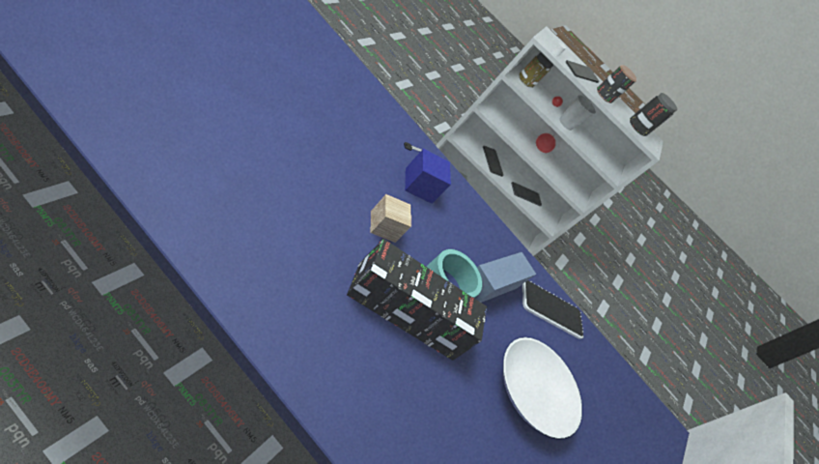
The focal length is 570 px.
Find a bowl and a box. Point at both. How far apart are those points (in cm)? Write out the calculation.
Bowl: pixel (542, 388), depth ~ 98.3 cm
Box: pixel (418, 301), depth ~ 83.1 cm
Offset across the image ~ 27.3 cm
Depth offset = 98.3 - 83.1 = 15.2 cm
Straight-line distance = sqrt(offset across the image**2 + depth offset**2) = sqrt(27.3**2 + 15.2**2) = 31.2 cm
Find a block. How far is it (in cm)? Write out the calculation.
Pixel: (390, 218)
Edge pixels: (372, 211), (409, 227)
Span in pixels = sqrt((409 - 372)**2 + (227 - 211)**2) = 40 px
Real span ~ 7.1 cm
Distance = focal length * real span / span in pixels = 570 * 7.1 / 40 = 101.2 cm
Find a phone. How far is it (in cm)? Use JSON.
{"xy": [552, 309], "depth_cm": 112.3}
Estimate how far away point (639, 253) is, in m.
2.949
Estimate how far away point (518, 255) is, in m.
1.075
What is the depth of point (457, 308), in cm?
86.7
